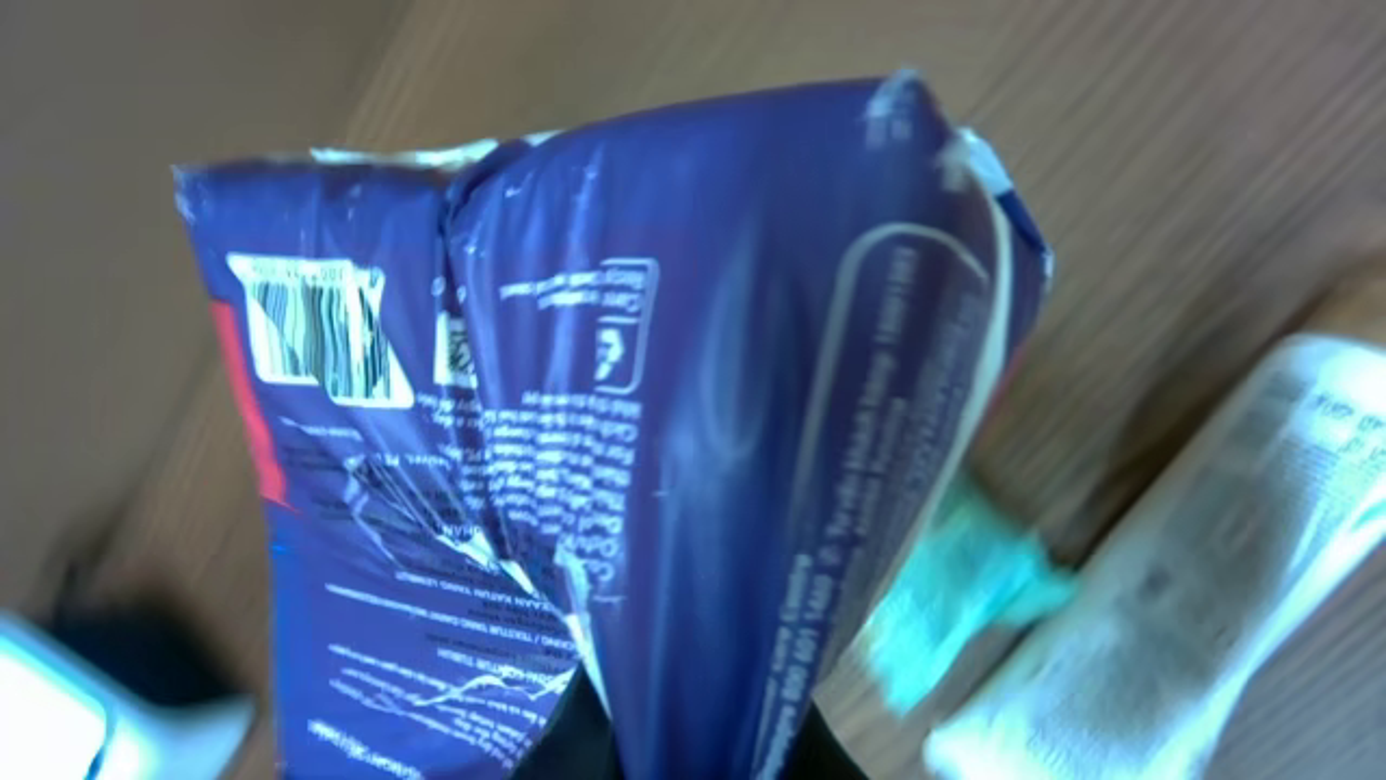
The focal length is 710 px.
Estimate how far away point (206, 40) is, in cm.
29.4
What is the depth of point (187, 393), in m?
0.401
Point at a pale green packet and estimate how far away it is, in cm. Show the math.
Pixel: (979, 581)
Endpoints: (875, 676), (1019, 532)
Apparent size = sqrt((1019 - 875)^2 + (676 - 532)^2) = 204 px
Real size: about 7.2 cm
Distance = focal length * real size / apparent size = 710 * 7.2 / 204 = 25.1 cm
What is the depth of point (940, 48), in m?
0.248
